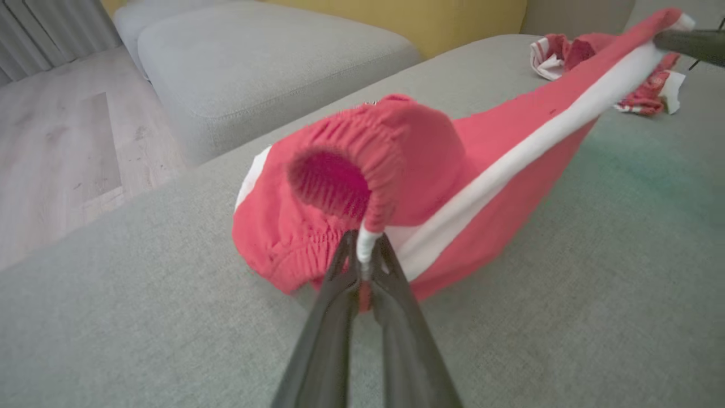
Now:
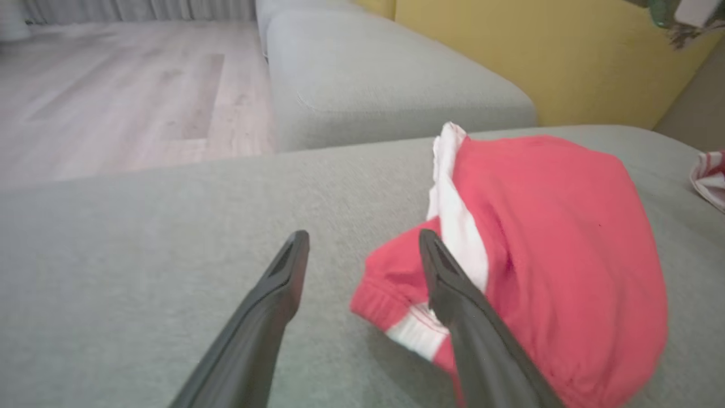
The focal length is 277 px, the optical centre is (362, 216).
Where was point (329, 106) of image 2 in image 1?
[223, 110]
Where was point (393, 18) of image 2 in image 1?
[263, 1]
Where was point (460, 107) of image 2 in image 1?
[346, 69]
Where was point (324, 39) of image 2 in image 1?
[197, 45]
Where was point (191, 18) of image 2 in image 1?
[52, 66]
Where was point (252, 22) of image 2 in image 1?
[121, 48]
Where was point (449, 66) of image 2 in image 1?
[325, 32]
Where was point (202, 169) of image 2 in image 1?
[119, 212]
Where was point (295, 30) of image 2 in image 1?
[165, 44]
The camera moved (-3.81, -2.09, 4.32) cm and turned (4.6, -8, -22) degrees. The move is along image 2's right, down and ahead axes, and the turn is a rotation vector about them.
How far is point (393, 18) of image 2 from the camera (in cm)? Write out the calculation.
Match in image 1: (263, 1)
Lens distortion: too large to triangulate
Estimated depth: about 133.4 cm
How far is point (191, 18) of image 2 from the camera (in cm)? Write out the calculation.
Match in image 1: (52, 66)
Lens distortion: too large to triangulate
Estimated depth: about 261.5 cm
